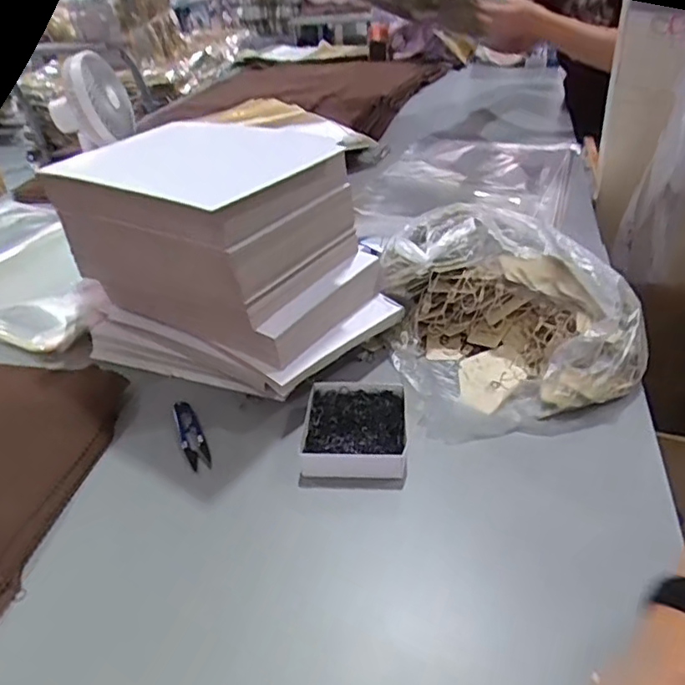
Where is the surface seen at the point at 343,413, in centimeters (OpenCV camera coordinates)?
(0.1, 7.2, 61.0)

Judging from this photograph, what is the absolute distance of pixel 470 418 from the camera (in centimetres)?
61.2

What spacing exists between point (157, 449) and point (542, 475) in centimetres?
37.4

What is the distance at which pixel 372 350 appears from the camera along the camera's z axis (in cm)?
71.6

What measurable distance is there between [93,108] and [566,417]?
87.4 cm

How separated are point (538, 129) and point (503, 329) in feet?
2.89

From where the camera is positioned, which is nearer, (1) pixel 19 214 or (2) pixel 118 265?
(2) pixel 118 265

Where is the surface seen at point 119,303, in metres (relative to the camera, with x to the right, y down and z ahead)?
(-0.264, -0.046, 0.716)

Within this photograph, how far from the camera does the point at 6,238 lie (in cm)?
107.1

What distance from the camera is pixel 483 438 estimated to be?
0.60 m

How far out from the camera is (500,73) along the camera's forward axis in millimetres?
1790

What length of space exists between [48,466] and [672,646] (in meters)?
0.53

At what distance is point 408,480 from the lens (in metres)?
0.55

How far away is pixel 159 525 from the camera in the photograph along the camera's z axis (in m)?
0.53

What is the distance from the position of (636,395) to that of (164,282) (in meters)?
0.50

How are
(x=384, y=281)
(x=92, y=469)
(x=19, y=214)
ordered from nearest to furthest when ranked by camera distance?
(x=92, y=469) → (x=384, y=281) → (x=19, y=214)

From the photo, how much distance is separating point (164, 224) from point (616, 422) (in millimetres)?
473

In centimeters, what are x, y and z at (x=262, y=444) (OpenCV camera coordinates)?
(-8.0, 10.2, 60.3)

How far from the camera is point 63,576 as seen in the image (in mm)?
496

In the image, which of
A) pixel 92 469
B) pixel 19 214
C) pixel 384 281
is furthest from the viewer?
pixel 19 214

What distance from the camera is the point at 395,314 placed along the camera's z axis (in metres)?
0.70

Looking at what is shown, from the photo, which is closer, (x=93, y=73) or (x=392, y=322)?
(x=392, y=322)
